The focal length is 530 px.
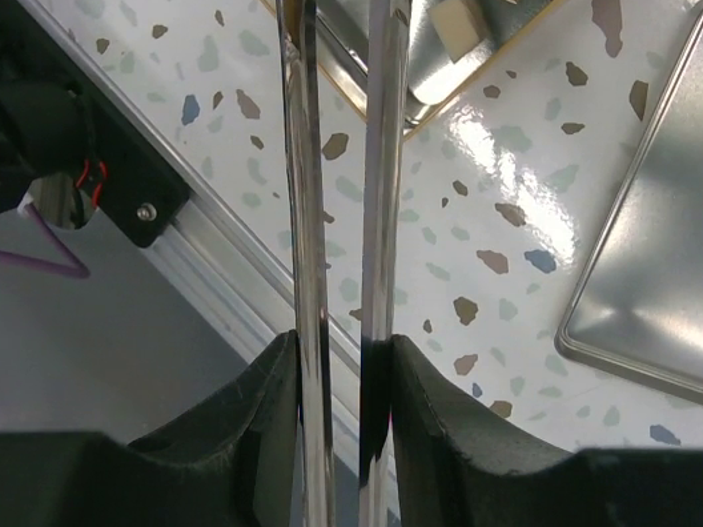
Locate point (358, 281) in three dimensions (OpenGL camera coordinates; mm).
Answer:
(5, -12, -347)

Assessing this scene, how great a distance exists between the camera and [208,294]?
39.6cm

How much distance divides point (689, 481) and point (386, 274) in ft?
0.322

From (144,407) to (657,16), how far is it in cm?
48.0

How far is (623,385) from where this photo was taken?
1.009 feet

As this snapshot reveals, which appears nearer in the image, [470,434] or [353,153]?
[470,434]

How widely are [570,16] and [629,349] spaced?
0.594ft

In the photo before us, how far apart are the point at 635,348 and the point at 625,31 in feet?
0.550

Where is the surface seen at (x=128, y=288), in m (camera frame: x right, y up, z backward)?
(-0.182, -0.020, -0.426)

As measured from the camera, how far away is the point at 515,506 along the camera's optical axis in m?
0.043

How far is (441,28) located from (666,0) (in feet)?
0.317

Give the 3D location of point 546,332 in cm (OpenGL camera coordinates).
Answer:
(11.7, -4.1, -31.2)

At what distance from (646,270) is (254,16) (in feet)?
0.841

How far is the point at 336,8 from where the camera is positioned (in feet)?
0.916

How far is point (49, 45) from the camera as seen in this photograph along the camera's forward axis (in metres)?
0.349

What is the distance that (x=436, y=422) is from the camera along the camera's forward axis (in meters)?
0.082

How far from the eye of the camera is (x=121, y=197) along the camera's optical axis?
1.233 ft

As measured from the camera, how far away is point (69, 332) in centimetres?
47.8

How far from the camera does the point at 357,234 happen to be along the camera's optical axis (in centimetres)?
33.2

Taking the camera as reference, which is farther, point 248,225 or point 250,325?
point 250,325

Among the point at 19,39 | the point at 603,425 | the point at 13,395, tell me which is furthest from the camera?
the point at 13,395

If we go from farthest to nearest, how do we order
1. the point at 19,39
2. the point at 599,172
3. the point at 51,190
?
the point at 51,190 → the point at 19,39 → the point at 599,172

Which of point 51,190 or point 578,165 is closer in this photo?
point 578,165
